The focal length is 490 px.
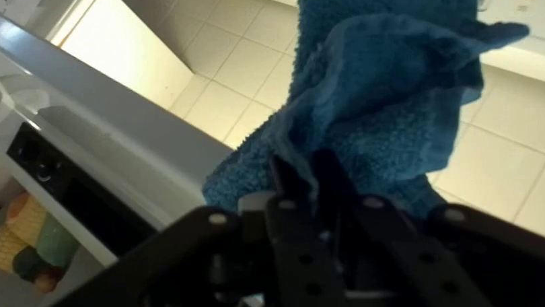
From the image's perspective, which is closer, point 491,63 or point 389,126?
point 389,126

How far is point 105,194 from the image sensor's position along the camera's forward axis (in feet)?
1.82

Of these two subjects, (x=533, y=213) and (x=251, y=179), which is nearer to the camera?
(x=251, y=179)

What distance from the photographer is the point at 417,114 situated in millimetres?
158

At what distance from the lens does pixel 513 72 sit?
788 millimetres

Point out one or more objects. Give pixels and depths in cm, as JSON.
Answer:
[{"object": "hood", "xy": [105, 103], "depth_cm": 40.0}]

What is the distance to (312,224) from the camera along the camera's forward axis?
119mm

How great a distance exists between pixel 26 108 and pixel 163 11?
1.897 ft

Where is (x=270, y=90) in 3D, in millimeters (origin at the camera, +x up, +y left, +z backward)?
(122, 5, -955)

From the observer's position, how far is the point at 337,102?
0.16 m

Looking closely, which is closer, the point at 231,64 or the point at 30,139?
the point at 30,139

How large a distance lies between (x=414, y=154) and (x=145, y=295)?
3.89 inches

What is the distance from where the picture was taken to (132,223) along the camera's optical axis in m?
0.53

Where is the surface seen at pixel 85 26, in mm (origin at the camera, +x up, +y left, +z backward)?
(202, 297, -747)

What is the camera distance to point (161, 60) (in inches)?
36.63

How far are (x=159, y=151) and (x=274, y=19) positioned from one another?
0.71 metres

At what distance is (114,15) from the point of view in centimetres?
78.1

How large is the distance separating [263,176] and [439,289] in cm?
7.7
